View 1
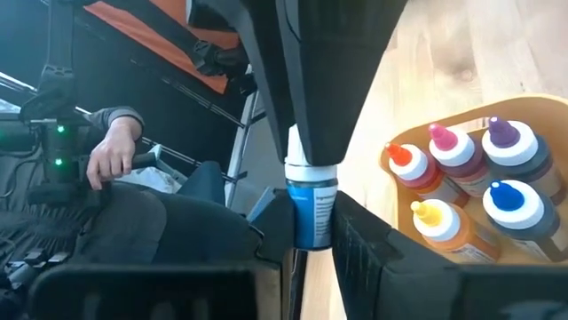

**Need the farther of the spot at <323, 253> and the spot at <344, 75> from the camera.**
spot at <323, 253>

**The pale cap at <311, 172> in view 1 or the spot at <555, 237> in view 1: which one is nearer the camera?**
pale cap at <311, 172> in view 1

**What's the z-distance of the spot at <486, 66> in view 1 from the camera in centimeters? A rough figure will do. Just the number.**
32

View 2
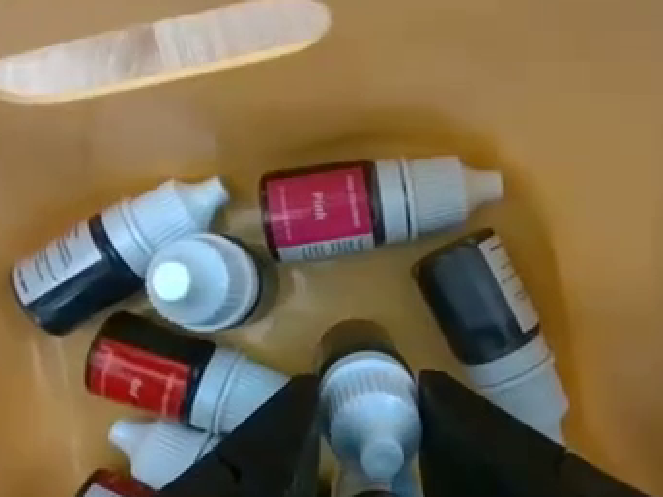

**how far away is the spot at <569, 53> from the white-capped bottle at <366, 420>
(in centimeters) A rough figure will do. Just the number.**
6

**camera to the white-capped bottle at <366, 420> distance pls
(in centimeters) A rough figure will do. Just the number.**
10

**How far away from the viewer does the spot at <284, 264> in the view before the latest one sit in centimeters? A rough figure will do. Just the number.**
7

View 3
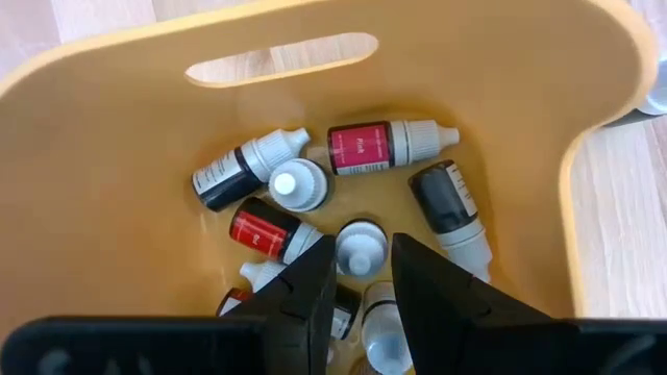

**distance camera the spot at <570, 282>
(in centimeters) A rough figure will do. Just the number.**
9

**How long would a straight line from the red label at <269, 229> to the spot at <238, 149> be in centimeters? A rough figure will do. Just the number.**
3

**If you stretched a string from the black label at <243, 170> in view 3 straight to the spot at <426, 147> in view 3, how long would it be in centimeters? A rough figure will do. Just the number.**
7

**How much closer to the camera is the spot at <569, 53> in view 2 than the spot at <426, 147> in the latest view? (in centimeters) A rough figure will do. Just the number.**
3

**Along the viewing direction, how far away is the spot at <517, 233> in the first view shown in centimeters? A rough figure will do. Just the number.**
18

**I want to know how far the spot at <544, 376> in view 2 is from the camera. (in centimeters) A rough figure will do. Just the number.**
12

